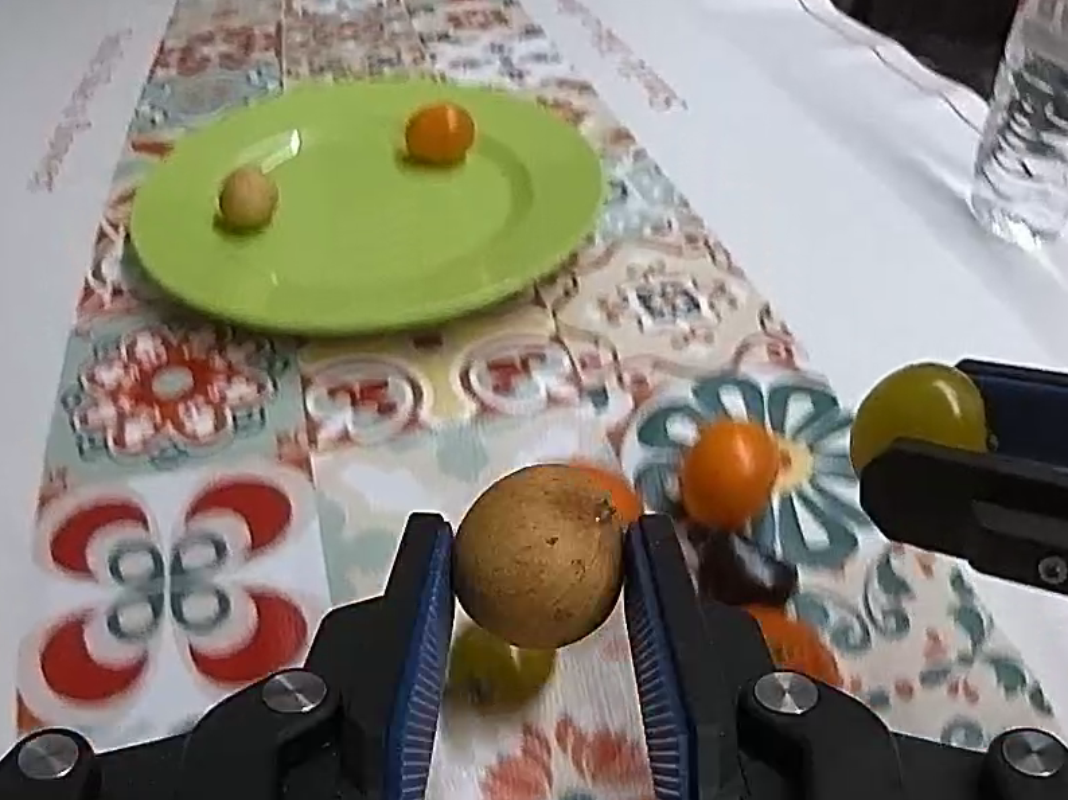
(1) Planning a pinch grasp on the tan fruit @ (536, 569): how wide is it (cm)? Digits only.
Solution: 2.3
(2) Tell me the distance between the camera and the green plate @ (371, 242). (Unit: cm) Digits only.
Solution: 35.2
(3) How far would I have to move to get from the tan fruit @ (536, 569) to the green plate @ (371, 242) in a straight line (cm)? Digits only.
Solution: 26.3
